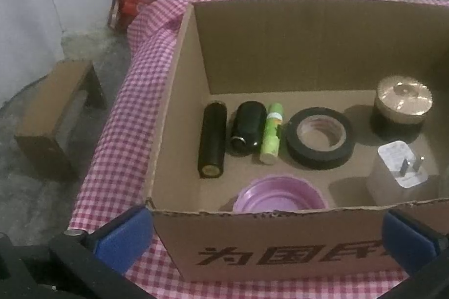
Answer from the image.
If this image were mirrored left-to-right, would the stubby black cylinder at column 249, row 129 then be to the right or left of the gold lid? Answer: right
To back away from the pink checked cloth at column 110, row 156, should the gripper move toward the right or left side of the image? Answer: right
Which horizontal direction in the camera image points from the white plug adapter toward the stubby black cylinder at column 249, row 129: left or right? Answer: left
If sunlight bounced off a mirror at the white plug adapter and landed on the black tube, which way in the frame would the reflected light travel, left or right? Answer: left
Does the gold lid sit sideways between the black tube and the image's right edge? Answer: yes
